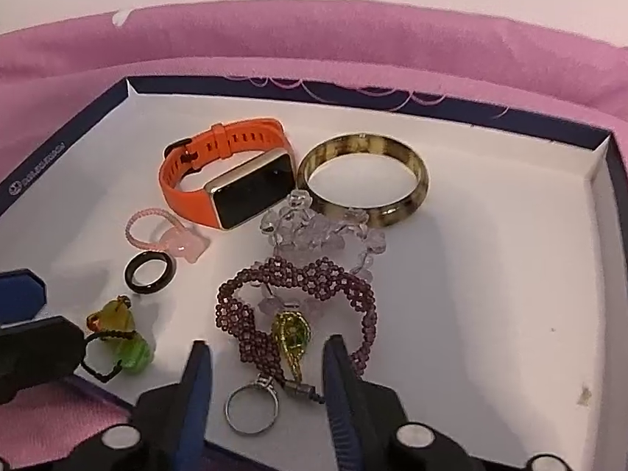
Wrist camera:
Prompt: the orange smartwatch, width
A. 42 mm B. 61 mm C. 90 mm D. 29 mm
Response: B

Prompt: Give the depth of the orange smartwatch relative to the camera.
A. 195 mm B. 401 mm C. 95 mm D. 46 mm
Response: A

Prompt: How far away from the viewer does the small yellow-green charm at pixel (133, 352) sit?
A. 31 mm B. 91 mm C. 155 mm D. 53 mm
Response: C

